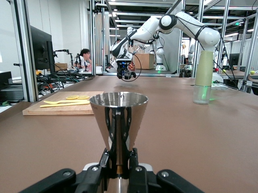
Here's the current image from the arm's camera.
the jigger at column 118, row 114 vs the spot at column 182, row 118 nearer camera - The jigger at column 118, row 114.
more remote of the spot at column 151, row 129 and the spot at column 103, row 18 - The spot at column 103, row 18.
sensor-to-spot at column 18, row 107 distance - 588mm.
